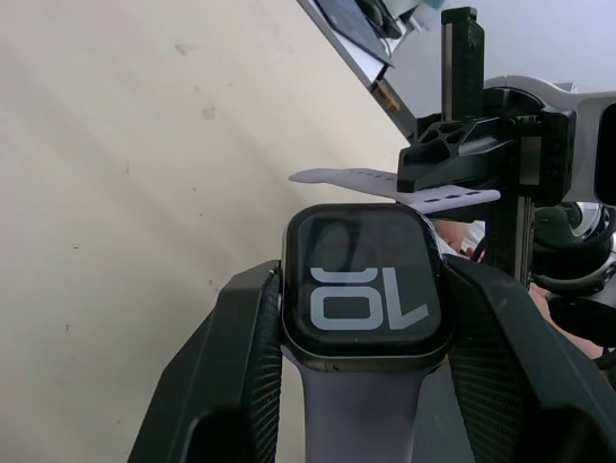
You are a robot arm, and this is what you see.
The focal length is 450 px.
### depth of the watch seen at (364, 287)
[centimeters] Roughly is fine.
9 centimeters.

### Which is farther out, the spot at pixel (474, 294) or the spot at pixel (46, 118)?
The spot at pixel (46, 118).

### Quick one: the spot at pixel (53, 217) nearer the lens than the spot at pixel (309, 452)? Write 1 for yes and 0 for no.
0

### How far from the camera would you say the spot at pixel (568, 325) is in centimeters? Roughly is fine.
33 centimeters.

